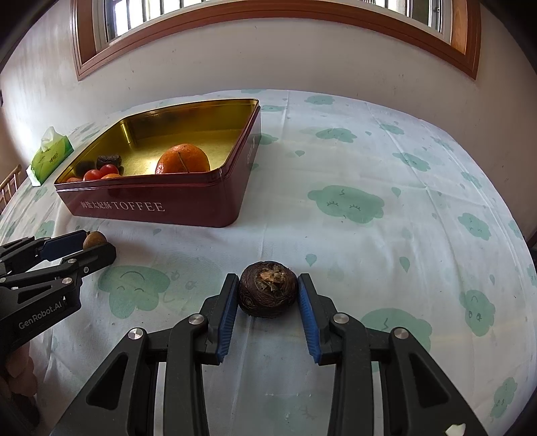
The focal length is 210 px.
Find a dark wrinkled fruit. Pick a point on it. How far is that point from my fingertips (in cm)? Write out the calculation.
Where the fingertips would meet: pixel (269, 284), depth ≈ 12.9 cm
Dark wrinkled fruit: pixel (267, 286), depth ≈ 10.7 cm
Ahead = object depth − fingertip depth = 10.7 − 12.9 = -2.2 cm
Right of the fingertips ≈ -0.1 cm
Down from the fingertips ≈ -0.5 cm
Total distance = √(ahead² + right² + down²) = √((-2.2)² + (-0.1)² + (-0.5)²) = 2.3 cm
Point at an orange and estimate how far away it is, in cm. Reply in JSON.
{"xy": [183, 158], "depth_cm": 13.2}
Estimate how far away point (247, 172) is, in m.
0.192
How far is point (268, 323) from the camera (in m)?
0.113
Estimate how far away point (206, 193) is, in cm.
13.4
